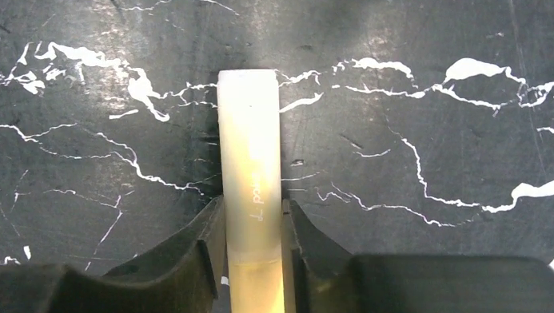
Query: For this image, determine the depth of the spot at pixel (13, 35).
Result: 4.9 inches
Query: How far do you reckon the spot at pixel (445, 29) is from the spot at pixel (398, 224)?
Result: 3.6 inches
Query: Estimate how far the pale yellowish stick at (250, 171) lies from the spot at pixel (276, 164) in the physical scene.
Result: 0.4 inches
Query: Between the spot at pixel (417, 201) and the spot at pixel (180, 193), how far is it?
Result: 4.4 inches
